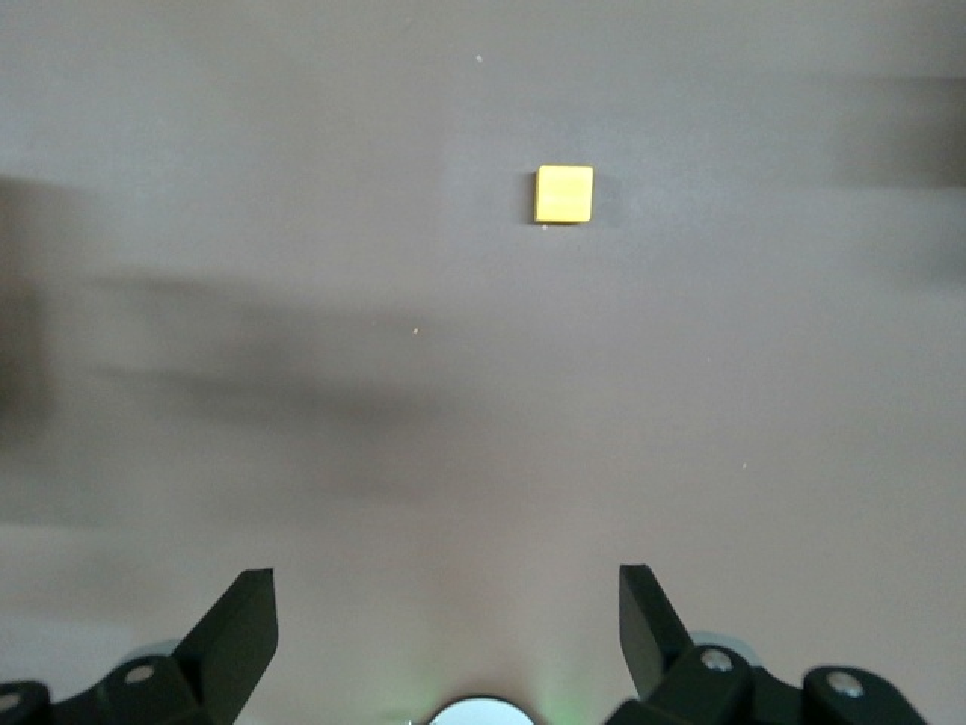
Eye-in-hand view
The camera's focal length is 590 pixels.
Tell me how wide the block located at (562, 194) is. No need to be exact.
6 cm.
